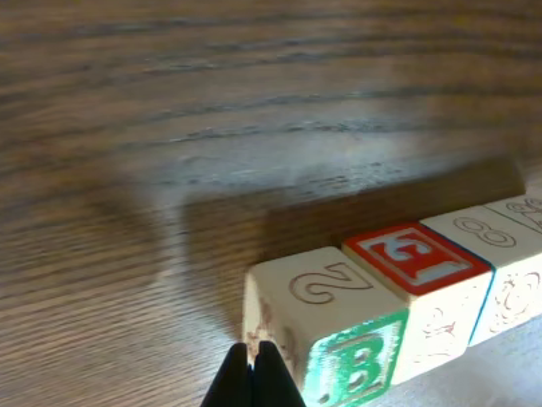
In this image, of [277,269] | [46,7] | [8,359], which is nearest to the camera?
[46,7]

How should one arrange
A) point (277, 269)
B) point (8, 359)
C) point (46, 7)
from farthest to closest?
point (277, 269) → point (8, 359) → point (46, 7)

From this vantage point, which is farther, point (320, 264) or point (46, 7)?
point (320, 264)

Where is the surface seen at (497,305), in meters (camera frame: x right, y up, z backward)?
(0.064, -0.029, -0.124)

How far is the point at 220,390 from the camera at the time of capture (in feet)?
0.23

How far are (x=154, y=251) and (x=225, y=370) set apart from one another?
0.110 ft

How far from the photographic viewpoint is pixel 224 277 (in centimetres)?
11.1

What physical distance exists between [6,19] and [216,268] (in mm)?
68

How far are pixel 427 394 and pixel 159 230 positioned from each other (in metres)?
0.16

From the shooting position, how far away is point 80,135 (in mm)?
81

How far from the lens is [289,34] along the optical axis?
94mm

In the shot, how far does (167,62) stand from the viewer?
3.29 inches

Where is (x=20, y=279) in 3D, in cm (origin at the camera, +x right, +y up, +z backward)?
(-5.1, -1.5, -8.6)

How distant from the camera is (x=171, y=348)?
0.369 feet

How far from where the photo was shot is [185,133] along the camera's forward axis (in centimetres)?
9.1

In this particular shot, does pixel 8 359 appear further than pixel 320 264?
No

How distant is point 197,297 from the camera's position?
0.11 metres

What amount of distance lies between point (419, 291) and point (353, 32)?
0.06 meters

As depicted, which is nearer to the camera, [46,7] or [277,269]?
[46,7]

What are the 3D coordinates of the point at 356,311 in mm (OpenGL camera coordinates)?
(20, -25, -100)

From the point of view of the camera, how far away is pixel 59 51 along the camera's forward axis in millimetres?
74

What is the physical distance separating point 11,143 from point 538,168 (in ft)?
0.56
